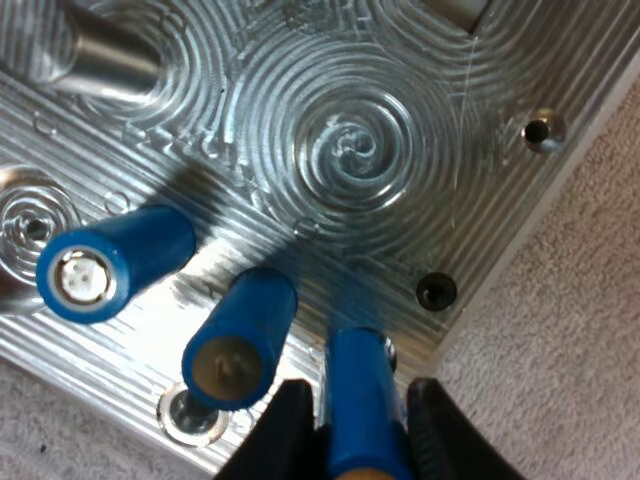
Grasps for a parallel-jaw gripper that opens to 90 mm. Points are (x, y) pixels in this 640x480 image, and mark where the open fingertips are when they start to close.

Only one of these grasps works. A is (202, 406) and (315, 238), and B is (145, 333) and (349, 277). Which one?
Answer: A

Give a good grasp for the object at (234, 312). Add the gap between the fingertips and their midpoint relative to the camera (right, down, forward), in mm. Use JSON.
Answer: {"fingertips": [[208, 435], [298, 195]], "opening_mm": 64, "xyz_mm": [-18, 17, 145]}

